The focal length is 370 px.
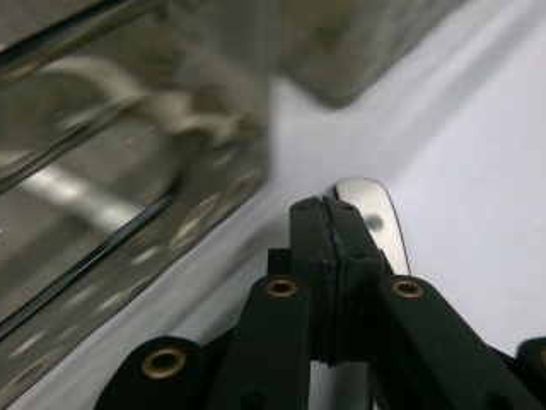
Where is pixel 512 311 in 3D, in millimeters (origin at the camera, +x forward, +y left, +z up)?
(106, -71, -32)

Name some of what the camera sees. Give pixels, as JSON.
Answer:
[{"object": "shiny spoon", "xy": [374, 224]}]

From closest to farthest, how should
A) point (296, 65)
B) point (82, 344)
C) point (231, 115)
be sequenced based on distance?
point (231, 115)
point (82, 344)
point (296, 65)

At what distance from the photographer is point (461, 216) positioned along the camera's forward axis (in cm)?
11.9

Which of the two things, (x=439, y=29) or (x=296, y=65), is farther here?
(x=439, y=29)

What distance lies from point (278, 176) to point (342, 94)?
3.8cm

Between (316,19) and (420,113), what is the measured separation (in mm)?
54

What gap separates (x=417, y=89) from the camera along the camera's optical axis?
0.14m

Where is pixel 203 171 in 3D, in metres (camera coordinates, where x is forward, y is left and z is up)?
(0.092, 0.017, 0.008)

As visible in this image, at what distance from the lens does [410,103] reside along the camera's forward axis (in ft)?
0.46

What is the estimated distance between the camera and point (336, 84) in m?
0.13

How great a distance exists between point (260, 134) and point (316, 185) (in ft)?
0.11

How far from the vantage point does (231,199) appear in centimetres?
11.3

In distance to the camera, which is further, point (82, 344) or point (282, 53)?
point (282, 53)

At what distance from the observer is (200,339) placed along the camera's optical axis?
10.6cm

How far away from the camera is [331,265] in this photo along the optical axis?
0.242 ft

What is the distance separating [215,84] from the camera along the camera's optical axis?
73mm

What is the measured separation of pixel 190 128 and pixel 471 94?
116 millimetres
